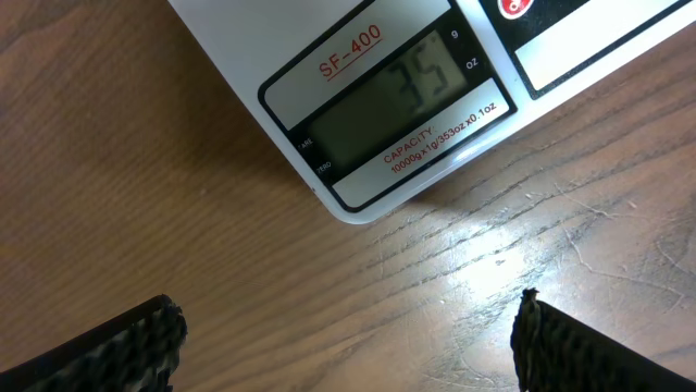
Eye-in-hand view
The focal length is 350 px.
What depth does the camera see the display located at <421, 80> at? -> About 4.5 inches.
What's the grasp width for the display located at <421, 80>? -> Around 0.7 inches across.
Now find how far the display located at <421, 80> is from the scale located at <385, 86>. -> Around 0.5 inches, point to point.
How big is the display located at <421, 80> along its longest side? -> About 2.0 inches, I think.
